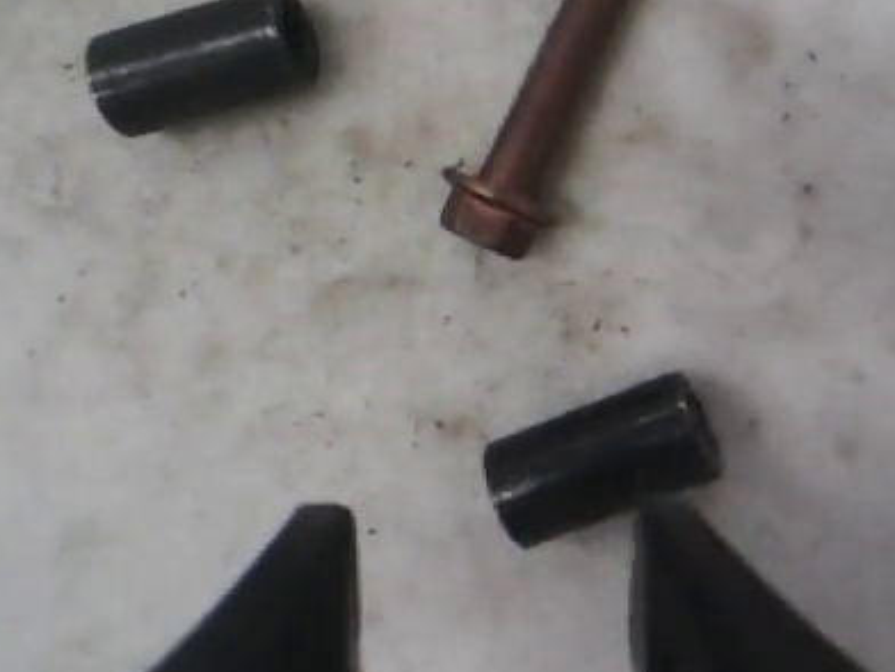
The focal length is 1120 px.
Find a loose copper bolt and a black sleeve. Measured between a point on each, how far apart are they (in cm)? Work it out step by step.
Loose copper bolt: pixel (571, 26), depth ≈ 17.3 cm
Black sleeve: pixel (601, 453), depth ≈ 17.0 cm
Difference in the image plane ≈ 6.6 cm
Depth difference = 17.3 - 17.0 = 0.3 cm
Straight-line distance = sqrt(difference in the image plane^2 + depth difference^2) = sqrt(6.6^2 + 0.3^2) = 6.6 cm
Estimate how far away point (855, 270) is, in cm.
17.5
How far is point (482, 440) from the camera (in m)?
0.188
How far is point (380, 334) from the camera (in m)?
0.191
